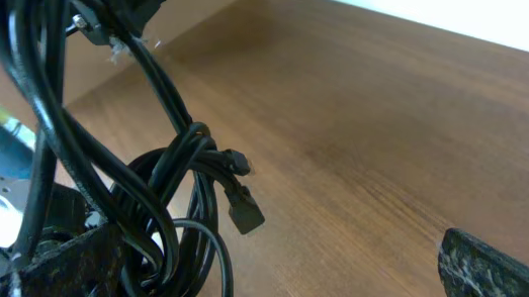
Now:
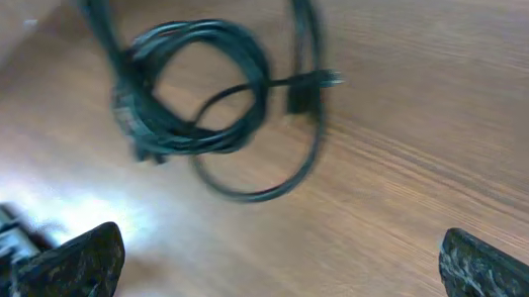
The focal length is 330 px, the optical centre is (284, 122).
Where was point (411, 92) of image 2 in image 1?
[495, 197]
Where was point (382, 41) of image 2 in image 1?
[473, 141]
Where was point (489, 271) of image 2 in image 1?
on the gripper
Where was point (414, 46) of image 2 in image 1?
[505, 154]
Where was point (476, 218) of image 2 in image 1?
out of view
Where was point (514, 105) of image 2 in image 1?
out of view
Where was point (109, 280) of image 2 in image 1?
on the gripper
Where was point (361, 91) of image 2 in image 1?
[444, 182]
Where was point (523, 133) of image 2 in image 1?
out of view
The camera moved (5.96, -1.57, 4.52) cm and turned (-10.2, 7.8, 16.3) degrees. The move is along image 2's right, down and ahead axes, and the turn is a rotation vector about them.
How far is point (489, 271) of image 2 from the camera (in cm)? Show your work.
In image 1: it moves with the camera, so can't triangulate
Depth ≈ 7.4 cm
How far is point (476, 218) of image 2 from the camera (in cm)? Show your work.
In image 1: out of view, so can't triangulate
Depth ≈ 33.8 cm
